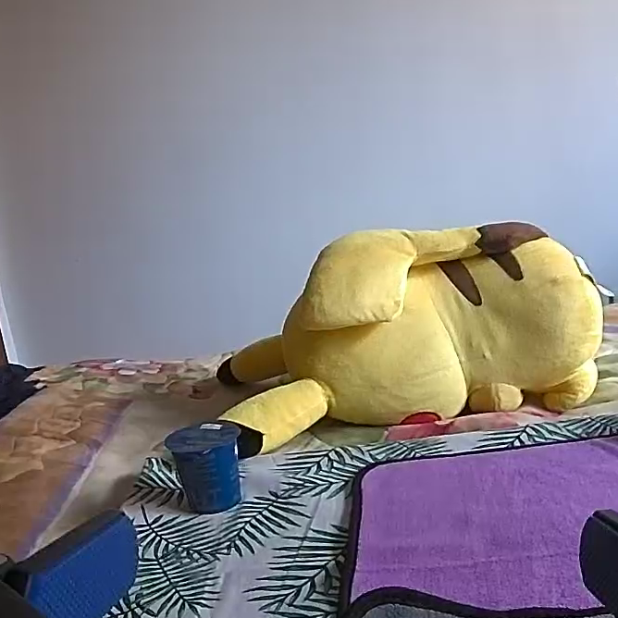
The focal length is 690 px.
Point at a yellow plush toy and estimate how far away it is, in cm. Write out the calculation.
Position in the image: (401, 323)
Edge pixels: (396, 230), (421, 412)
Span in pixels = √((421 - 396)² + (412 - 230)²) = 184 px
Actual span ≈ 21.1 cm
Distance = focal length × actual span / span in pixels = 690 × 21.1 / 184 = 79.1 cm
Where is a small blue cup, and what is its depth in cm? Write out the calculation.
Position in the image: (205, 452)
Edge pixels: (201, 424), (204, 513)
Span in pixels = √((204 - 201)² + (513 - 424)²) = 89 px
Actual span ≈ 7.9 cm
Distance = focal length × actual span / span in pixels = 690 × 7.9 / 89 = 61.2 cm
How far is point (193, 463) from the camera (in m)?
0.570
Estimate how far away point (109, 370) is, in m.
1.024
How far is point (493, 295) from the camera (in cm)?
78.0
